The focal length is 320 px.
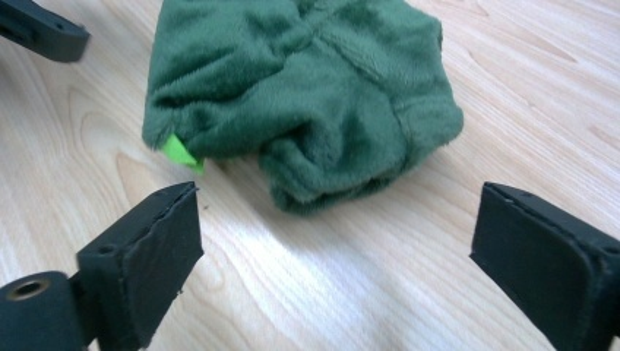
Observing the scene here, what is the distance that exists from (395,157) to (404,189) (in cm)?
4.1

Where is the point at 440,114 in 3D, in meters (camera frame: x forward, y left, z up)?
(0.143, -0.059, 0.027)

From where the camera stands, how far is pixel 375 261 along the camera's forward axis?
0.153m

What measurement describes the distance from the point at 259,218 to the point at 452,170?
0.111 m

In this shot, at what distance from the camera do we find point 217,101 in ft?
0.472

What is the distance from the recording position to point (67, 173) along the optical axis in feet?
0.578

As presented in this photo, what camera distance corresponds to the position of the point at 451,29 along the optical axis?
245mm

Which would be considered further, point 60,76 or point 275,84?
point 60,76

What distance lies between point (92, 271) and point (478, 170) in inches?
7.25

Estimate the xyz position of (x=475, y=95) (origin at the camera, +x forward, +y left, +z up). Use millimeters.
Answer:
(210, -110, 53)

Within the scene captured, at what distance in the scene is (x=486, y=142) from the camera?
19.0cm

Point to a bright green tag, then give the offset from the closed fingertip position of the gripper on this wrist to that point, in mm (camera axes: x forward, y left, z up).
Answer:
(180, 154), offset (30, 66, 16)

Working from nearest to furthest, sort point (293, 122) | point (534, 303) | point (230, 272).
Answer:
point (534, 303) < point (293, 122) < point (230, 272)

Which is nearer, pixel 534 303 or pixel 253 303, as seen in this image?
pixel 534 303

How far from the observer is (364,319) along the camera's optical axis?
0.458 feet

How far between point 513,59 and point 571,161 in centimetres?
8.9

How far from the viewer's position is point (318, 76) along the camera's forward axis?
0.464 ft

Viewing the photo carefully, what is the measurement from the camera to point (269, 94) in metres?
0.133
